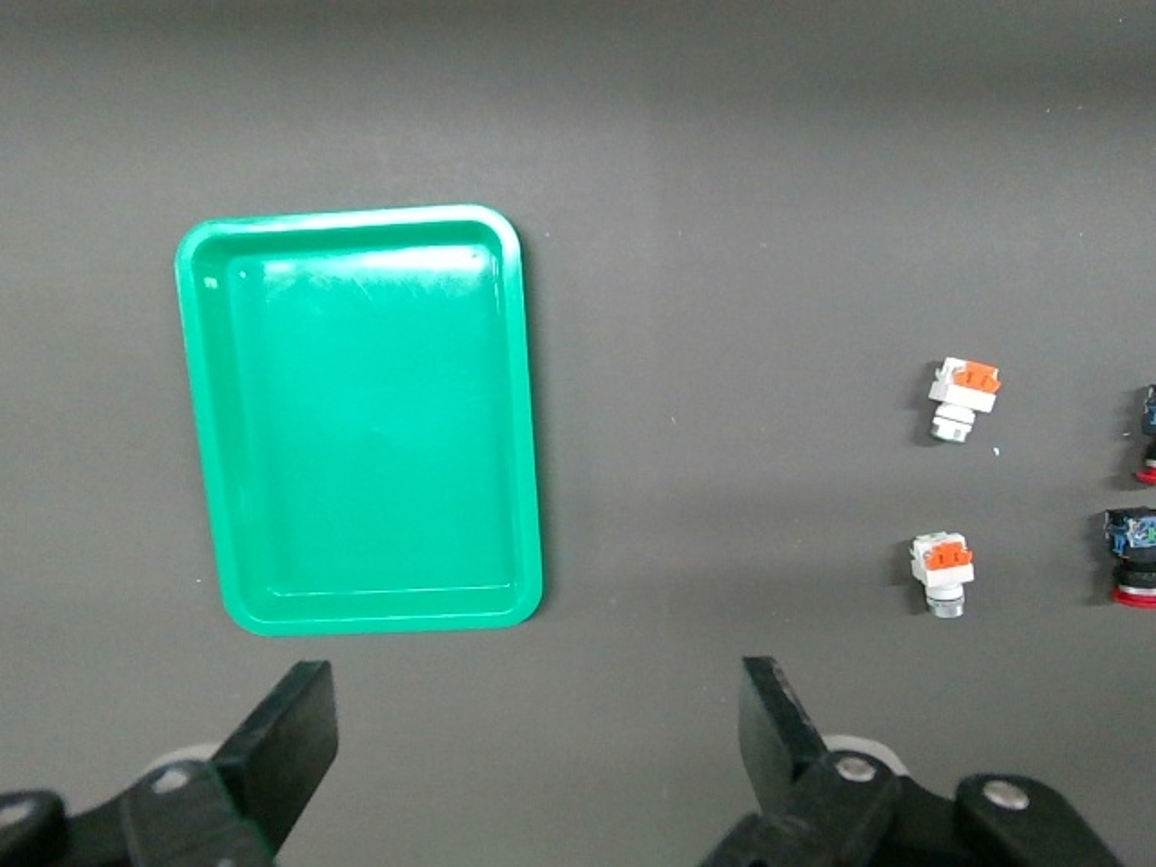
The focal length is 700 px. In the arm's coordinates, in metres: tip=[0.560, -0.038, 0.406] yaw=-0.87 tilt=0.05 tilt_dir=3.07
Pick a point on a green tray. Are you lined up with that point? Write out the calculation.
Green tray: pixel (363, 416)
Where the gripper would land: (590, 453)
Error right in the image ≈ -0.185 m
Error up in the image ≈ 0.034 m
Image right, in the arm's axes = (cos(yaw), sin(yaw)) = (cos(-0.87), sin(-0.87)) = (0.645, -0.764)
Image up, in the arm's axes = (-sin(yaw), cos(yaw)) = (0.764, 0.645)
Move = error right × image right + error up × image up = -0.185 × (0.645, -0.764) + 0.034 × (0.764, 0.645) = (-0.093, 0.163) m
New position = tip + move = (0.560, -0.038) + (-0.093, 0.163) = (0.467, 0.125) m
Distance to move = √((-0.093)² + 0.163²) = 0.188 m
Lined up (within 0.02 m)? 0.188 ≥ 0.02, so no
